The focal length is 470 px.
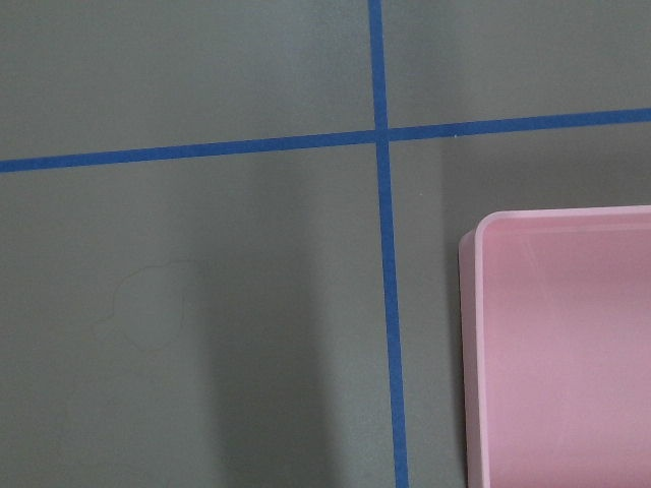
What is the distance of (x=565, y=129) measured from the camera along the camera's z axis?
1.176 feet

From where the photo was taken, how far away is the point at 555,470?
355mm

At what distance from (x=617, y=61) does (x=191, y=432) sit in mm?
443

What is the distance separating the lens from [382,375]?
1.216 feet

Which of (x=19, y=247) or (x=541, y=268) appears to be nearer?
(x=541, y=268)

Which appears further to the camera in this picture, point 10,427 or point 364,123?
point 10,427

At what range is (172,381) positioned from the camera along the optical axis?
386mm

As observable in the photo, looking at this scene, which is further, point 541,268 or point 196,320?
point 196,320

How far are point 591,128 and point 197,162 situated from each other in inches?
12.14

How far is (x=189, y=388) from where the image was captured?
1.263 ft

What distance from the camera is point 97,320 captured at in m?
0.392

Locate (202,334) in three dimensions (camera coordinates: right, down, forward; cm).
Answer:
(-10.1, 7.6, 38.4)

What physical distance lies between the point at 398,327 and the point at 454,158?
140mm

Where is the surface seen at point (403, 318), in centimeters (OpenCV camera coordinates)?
(6.0, 6.0, 36.9)

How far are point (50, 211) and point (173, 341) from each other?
0.497ft

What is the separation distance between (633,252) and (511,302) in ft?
0.316

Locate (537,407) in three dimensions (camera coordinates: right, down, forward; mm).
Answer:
(160, 125, 357)

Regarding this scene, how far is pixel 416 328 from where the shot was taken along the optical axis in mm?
368

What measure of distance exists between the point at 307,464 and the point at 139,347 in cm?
16.7

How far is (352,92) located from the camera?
0.373m

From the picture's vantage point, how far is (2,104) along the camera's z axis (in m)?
0.400
